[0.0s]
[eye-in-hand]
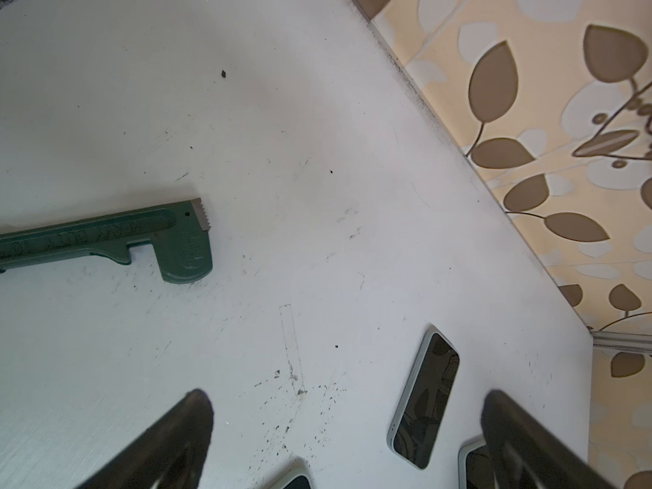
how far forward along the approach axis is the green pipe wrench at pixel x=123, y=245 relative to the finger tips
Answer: 11.8 cm.
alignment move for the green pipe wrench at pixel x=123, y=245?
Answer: Left: 15.8 cm; up: 0.1 cm.
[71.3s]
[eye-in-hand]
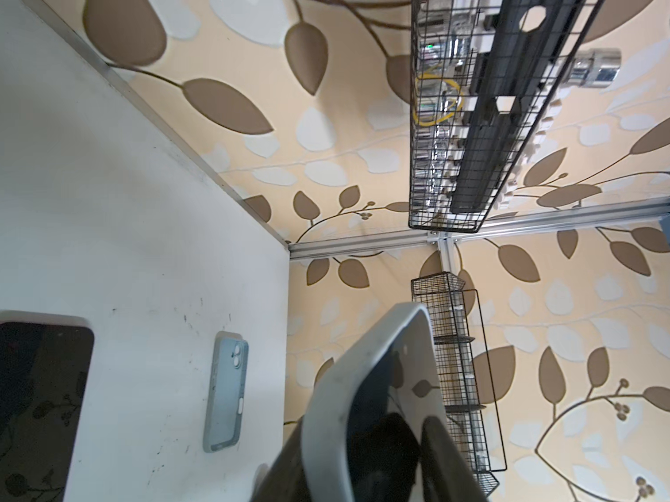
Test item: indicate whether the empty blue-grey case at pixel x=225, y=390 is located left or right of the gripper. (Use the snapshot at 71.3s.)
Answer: Left.
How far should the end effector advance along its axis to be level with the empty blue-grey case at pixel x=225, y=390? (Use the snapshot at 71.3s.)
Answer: 26.9 cm.
